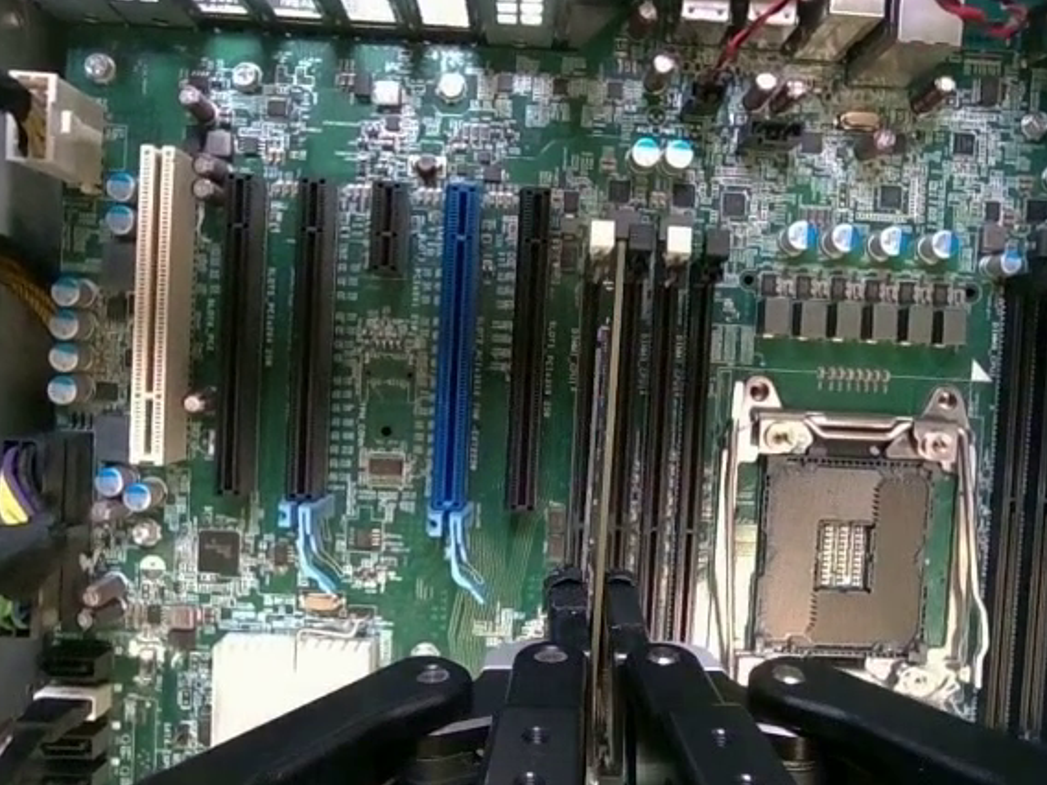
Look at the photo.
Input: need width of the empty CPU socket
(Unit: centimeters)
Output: 4.7
